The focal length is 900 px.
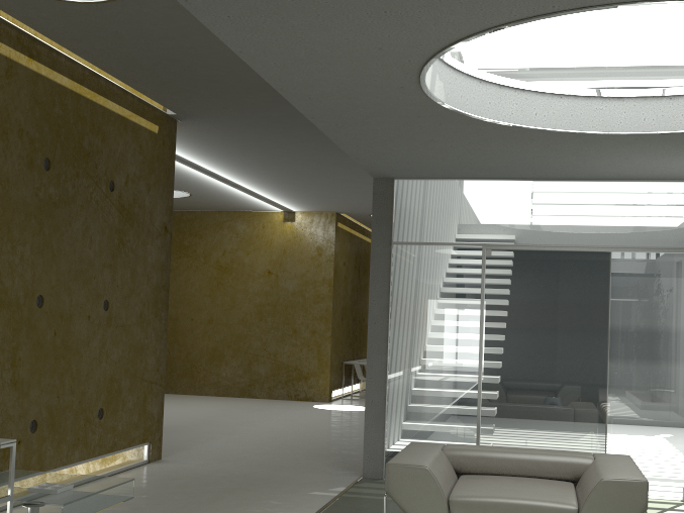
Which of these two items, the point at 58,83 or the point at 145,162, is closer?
the point at 58,83

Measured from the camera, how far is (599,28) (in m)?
4.72

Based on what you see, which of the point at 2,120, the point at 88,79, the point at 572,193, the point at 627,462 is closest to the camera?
the point at 627,462

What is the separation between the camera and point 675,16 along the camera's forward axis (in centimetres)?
449

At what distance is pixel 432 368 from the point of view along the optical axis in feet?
25.9

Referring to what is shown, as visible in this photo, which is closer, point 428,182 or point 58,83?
point 58,83

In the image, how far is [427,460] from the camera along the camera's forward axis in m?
5.28

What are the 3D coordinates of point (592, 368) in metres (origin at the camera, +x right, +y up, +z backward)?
(2.14, -0.95, -7.56)

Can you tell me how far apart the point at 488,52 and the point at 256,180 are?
7.51 meters

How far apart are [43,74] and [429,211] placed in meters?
3.39

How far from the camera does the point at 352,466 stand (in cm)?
858

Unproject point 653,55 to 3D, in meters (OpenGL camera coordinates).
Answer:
(1.78, 1.15, -5.12)

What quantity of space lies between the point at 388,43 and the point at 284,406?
10.8 meters

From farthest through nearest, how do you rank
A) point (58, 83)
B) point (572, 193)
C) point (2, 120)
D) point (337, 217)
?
point (337, 217) > point (572, 193) > point (58, 83) > point (2, 120)

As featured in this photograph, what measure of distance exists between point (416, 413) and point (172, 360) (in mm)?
8953

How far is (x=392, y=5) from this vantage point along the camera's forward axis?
12.3ft

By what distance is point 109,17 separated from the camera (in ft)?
19.4

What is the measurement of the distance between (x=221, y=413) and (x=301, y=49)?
932 cm

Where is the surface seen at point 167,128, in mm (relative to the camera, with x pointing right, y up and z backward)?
(-1666, 1217, -8656)

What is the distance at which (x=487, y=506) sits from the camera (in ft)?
16.4

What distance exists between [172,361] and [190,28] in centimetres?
1071

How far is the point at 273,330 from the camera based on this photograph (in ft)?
51.4

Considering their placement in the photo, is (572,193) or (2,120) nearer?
(2,120)
